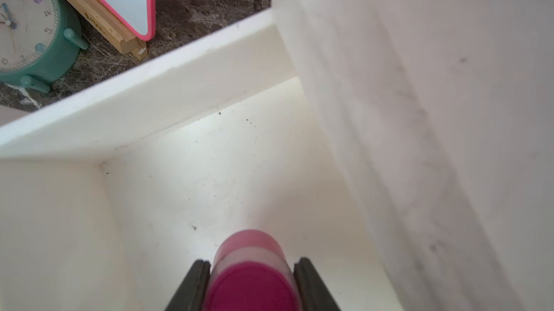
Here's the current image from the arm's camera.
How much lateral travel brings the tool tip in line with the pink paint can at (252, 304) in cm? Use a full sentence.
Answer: Relative to the jaws, the side-to-side position of the pink paint can at (252, 304) is 0.1 centimetres right.
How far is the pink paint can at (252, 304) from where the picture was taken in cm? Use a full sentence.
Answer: In this image, the depth of the pink paint can at (252, 304) is roughly 7.2 centimetres.
